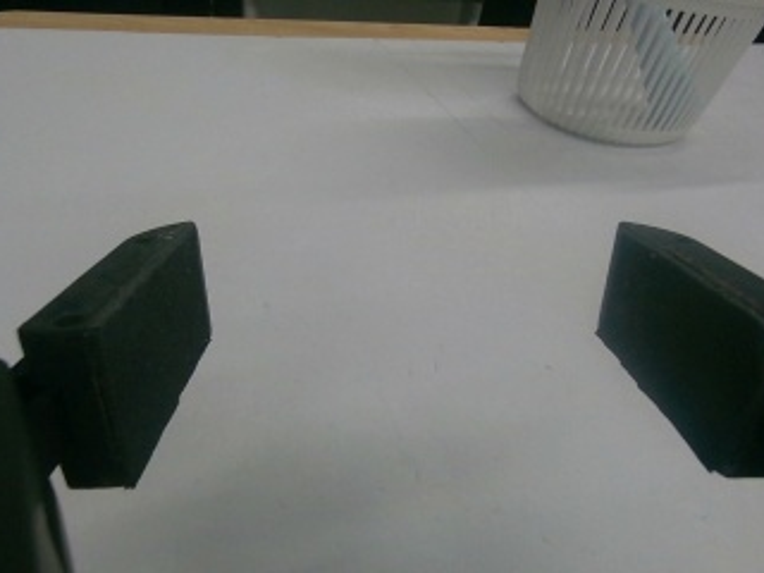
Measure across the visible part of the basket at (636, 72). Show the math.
Physical span ≈ 12.8 cm
Edges: (519, 72), (731, 72)
Apparent span = 731 − 519 = 212 px
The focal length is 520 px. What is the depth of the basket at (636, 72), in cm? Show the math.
Distance = focal length × physical span / apparent span = 520 × 12.8 / 212 = 31.4 cm
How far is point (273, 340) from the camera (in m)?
0.17
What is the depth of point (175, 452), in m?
0.14
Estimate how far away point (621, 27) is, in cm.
28.4
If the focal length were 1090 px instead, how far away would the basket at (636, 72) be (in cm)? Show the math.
Distance = focal length × physical span / apparent span = 1090 × 12.8 / 212 = 65.8 cm
